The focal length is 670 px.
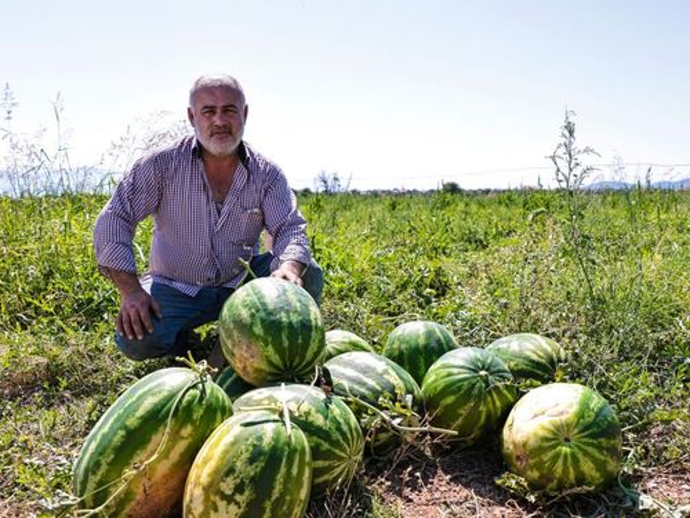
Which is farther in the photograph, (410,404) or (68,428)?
(68,428)

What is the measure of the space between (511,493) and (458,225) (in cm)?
574

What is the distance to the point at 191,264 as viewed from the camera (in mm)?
3739

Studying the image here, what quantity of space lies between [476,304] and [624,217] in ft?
9.90

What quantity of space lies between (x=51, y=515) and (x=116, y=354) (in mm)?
1892

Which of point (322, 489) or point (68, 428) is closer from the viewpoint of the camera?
point (322, 489)

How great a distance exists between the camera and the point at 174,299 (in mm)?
3714

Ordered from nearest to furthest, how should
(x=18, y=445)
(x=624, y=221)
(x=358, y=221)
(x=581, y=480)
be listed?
1. (x=581, y=480)
2. (x=18, y=445)
3. (x=624, y=221)
4. (x=358, y=221)

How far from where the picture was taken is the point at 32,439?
9.37 ft

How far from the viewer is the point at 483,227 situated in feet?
26.0

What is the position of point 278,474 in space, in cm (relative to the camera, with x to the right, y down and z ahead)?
(-18, 59, 184)

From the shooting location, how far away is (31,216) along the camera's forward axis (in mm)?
5885

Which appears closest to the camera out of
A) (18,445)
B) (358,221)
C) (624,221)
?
(18,445)

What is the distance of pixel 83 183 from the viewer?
20.9 ft

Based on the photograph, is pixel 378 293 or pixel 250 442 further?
pixel 378 293

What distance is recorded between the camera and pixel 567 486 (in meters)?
2.26

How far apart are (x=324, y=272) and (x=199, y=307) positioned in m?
1.52

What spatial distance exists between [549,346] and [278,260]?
140 cm

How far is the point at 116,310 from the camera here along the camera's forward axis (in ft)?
14.8

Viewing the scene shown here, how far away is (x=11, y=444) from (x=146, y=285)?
1198 mm

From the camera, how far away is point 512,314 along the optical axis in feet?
12.1

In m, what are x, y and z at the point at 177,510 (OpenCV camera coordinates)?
(-0.53, 0.79, 2.12)

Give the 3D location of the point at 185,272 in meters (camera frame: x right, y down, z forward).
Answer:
(-0.89, 0.08, 3.76)
